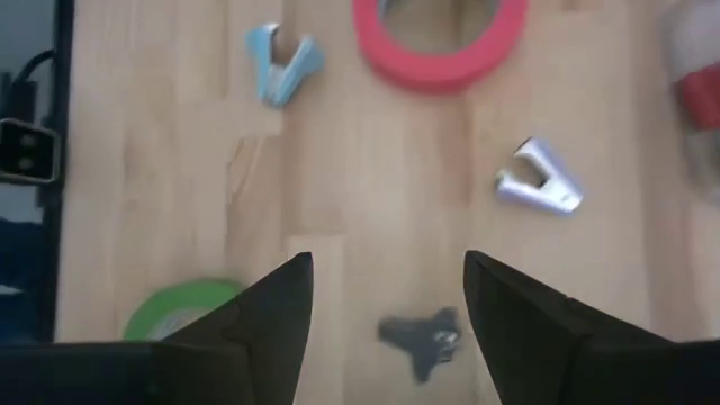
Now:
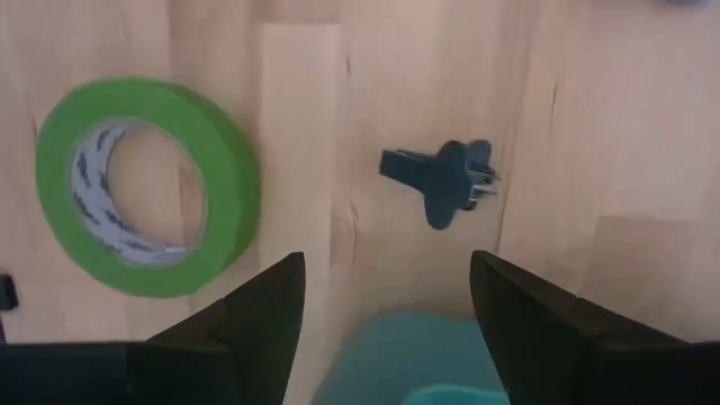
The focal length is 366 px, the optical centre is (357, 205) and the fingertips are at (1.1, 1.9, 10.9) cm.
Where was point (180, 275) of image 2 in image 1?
out of view
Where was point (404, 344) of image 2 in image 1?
out of view
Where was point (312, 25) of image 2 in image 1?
[324, 236]
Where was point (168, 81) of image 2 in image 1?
[222, 278]
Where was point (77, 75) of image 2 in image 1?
[157, 279]
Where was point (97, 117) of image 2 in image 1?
[170, 309]
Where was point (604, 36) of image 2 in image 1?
[517, 236]
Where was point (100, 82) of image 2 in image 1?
[175, 285]
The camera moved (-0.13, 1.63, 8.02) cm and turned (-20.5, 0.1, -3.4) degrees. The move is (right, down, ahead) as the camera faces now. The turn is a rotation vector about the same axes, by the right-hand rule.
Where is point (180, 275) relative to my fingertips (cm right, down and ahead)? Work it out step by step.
Match in image 1: out of view, so can't triangulate
Estimated depth ~ 21.2 cm
Right of the camera ~ -10.4 cm
Down from the camera ~ 4.1 cm
Offset = (right, down, depth) - fingertips = (-10.4, 4.1, 21.2) - (1.1, 1.9, 10.9) = (-11.5, 2.2, 10.3) cm
Is that point where the fingertips would close? no
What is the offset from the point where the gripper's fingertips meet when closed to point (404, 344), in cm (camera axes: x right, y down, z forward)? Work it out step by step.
Match in image 1: out of view, so can't triangulate
Estimated depth ~ 18.6 cm
Right of the camera = (x - centre x) * depth / focal length = (404 - 357) * 18.6 / 366 = 2.4 cm
Down from the camera = (y - centre y) * depth / focal length = (344 - 205) * 18.6 / 366 = 7.1 cm
Offset = (right, down, depth) - fingertips = (2.4, 7.1, 18.6) - (1.1, 1.9, 10.9) = (1.3, 5.2, 7.7) cm
Is that point where the fingertips would close? no
